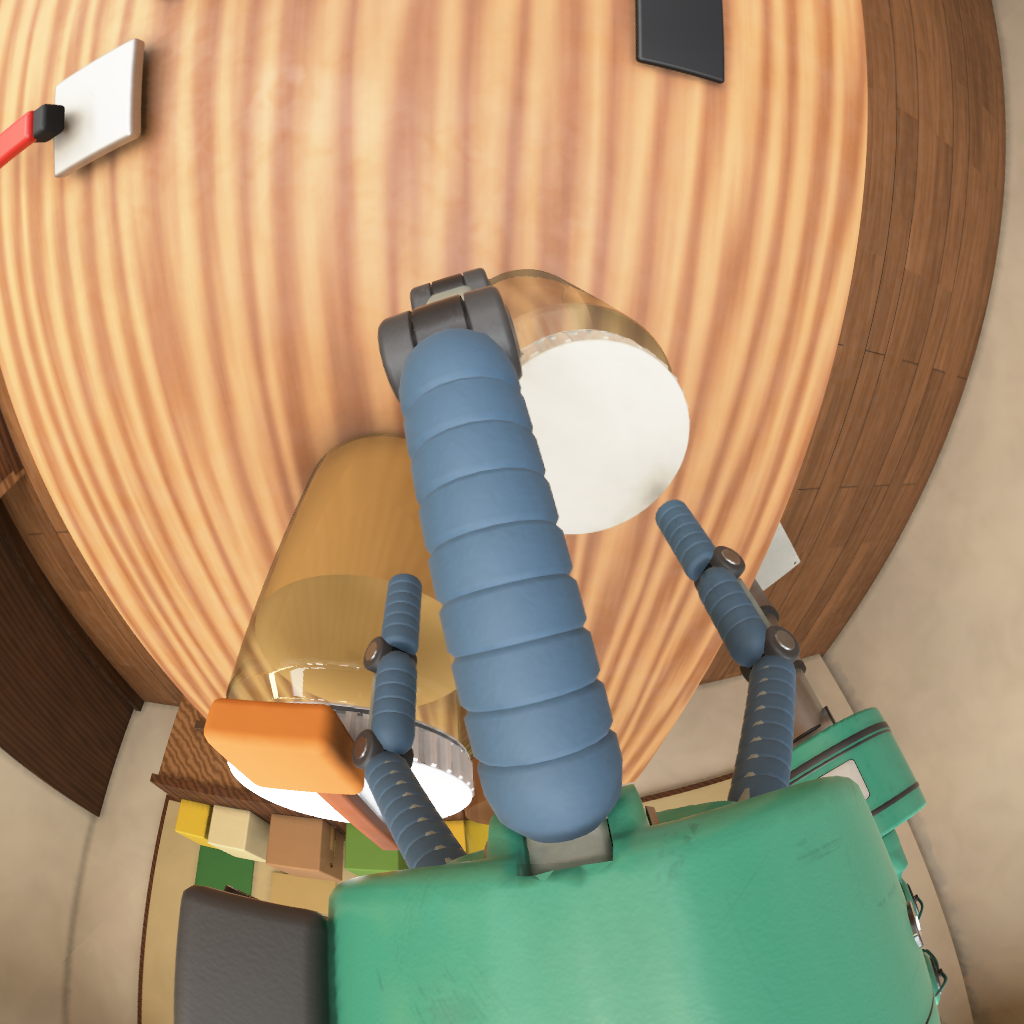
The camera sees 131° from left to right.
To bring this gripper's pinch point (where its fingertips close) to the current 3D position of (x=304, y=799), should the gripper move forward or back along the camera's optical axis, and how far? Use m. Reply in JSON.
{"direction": "forward", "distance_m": 0.031}

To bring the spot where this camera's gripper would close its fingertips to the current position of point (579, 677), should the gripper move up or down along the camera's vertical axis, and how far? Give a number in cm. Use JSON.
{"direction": "down", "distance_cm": 2.7}

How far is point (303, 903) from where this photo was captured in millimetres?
1261

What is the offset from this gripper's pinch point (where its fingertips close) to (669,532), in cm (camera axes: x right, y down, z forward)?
(6.3, 2.0, 0.3)

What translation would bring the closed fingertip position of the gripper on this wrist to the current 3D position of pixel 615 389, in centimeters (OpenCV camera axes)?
(3.9, -3.7, -0.6)

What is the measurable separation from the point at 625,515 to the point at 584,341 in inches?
3.42

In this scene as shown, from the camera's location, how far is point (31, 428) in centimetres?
29.9

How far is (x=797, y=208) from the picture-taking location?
0.927 ft

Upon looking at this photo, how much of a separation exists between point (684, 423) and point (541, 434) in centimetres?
6.3

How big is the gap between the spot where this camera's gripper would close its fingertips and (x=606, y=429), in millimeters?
44

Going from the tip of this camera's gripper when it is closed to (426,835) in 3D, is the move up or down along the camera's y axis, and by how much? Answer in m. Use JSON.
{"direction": "down", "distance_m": 0.097}

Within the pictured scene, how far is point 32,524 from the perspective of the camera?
117.3cm

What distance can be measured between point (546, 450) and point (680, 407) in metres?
0.060

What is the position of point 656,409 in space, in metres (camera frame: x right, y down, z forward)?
(0.060, -0.043, 0.176)

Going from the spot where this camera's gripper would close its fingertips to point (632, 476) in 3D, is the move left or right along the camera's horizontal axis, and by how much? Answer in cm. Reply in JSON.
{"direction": "right", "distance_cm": 5.2}

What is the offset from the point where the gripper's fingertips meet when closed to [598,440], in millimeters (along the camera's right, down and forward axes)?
(34, -19, 7)

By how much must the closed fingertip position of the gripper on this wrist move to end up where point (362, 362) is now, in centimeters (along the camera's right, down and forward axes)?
(-12.5, -11.2, 16.6)

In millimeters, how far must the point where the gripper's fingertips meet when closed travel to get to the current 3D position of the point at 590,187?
263

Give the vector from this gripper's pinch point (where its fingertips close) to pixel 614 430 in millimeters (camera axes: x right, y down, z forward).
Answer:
(40, -23, 5)

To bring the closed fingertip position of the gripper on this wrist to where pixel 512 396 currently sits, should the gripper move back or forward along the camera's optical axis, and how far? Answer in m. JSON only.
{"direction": "back", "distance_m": 0.124}
